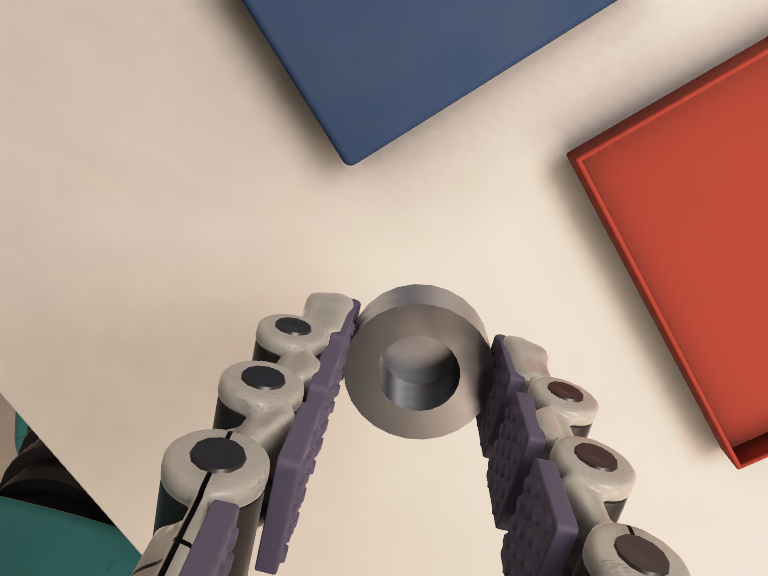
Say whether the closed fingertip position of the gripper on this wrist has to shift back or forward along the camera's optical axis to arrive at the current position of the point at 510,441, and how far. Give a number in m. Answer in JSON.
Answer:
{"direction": "back", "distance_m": 0.019}

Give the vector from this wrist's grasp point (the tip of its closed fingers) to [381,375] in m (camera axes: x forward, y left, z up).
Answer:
(0.012, 0.008, 0.002)

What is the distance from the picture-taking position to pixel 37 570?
1.337 ft

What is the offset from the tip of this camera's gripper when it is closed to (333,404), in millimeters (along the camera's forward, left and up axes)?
(0, 19, -3)

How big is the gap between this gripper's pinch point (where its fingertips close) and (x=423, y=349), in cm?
2.0

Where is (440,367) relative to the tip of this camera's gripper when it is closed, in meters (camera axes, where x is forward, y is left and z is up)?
(0.020, -0.007, 0.003)

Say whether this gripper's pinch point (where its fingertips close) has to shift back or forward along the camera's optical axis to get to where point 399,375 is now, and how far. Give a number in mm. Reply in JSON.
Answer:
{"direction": "forward", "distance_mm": 21}

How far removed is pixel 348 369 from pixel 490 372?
0.034 meters

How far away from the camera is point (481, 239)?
247 mm

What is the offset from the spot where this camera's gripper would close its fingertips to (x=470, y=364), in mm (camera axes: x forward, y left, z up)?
(4, -13, 6)

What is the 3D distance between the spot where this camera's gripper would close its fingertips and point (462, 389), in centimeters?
1.3

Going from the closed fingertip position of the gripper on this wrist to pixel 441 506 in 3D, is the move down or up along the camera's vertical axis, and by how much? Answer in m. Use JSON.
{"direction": "down", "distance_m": 0.075}

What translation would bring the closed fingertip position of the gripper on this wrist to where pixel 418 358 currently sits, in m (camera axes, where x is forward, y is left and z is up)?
(0.019, -0.001, 0.005)

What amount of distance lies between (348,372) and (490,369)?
0.111 feet

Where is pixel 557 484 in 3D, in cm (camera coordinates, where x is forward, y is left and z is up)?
(10.5, -2.9, -3.2)

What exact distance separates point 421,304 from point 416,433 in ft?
0.112

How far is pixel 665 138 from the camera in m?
0.225

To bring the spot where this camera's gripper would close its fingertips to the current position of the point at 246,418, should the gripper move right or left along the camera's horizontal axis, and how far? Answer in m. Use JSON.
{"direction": "left", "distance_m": 0.030}

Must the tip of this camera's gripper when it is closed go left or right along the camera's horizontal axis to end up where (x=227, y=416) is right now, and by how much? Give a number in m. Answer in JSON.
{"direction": "left", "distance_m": 0.034}

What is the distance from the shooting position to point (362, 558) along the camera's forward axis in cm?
30.0
